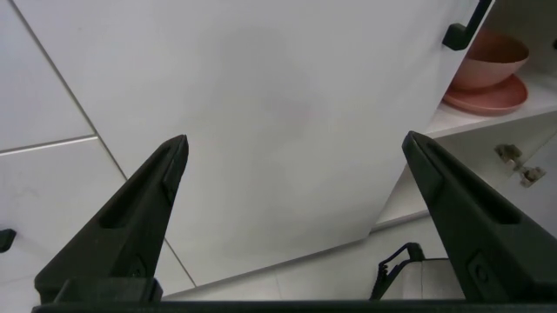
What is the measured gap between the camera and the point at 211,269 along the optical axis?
0.50 m

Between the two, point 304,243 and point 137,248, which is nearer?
point 137,248

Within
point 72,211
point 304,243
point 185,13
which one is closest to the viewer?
point 185,13

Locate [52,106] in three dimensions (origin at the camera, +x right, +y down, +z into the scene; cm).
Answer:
(-16.5, -4.1, 20.6)

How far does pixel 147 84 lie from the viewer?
0.695ft

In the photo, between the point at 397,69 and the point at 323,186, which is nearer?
the point at 397,69

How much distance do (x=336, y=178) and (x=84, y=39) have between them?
1.016 ft

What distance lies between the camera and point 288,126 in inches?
11.33

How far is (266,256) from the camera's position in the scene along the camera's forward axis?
0.53 metres

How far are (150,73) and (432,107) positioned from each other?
1.006ft

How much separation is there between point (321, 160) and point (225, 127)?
5.29 inches

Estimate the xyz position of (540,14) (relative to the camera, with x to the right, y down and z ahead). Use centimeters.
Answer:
(50.0, -28.7, 54.9)

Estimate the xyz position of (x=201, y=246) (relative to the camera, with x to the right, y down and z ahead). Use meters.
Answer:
(-0.116, 0.125, 0.427)

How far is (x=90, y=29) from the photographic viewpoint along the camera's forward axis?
0.574 ft

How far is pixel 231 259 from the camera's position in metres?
0.49

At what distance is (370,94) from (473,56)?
0.38 metres

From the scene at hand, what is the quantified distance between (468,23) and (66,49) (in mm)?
316

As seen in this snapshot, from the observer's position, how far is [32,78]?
18.8cm

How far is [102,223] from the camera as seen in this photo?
7.9 cm

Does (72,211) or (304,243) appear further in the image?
(304,243)

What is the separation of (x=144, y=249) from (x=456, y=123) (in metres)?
0.49

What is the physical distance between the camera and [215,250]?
45.0cm

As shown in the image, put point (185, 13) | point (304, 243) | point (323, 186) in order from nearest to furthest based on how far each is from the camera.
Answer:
point (185, 13)
point (323, 186)
point (304, 243)
